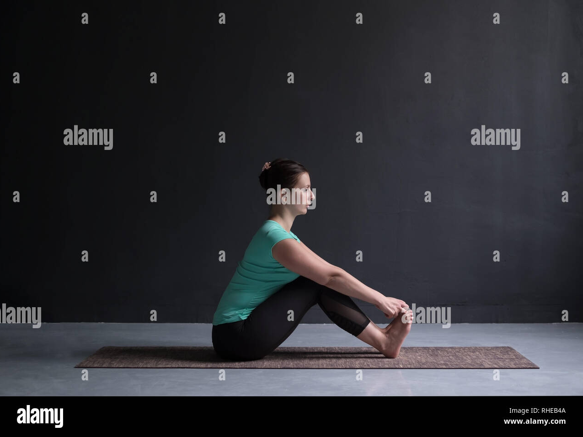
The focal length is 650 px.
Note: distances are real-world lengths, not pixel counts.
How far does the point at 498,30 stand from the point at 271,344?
2.59 meters

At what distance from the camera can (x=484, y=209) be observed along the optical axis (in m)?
4.09

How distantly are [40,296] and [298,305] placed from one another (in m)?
2.10

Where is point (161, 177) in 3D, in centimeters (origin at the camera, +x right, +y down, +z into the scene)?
(-81, -26, 408)

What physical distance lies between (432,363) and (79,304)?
2315 mm

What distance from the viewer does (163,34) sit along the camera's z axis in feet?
13.4

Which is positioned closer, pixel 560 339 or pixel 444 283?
pixel 560 339

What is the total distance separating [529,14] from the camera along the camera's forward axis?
4094mm

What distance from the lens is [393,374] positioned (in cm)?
252

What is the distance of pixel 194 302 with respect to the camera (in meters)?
4.07

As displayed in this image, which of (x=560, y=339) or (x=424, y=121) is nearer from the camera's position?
(x=560, y=339)

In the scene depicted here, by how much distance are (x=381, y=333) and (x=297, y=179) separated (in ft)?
2.44

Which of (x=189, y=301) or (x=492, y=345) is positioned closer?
(x=492, y=345)

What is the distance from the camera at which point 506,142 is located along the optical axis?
13.4ft

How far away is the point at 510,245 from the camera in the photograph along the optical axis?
4.08m

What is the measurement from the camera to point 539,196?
409 centimetres

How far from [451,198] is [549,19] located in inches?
50.2

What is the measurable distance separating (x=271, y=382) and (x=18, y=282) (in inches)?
91.9

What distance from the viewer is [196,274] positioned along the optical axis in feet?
13.4

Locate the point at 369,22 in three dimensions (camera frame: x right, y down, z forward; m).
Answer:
(0.49, -1.22, 4.09)

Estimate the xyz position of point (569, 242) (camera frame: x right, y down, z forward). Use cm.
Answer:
(173, 15, 407)
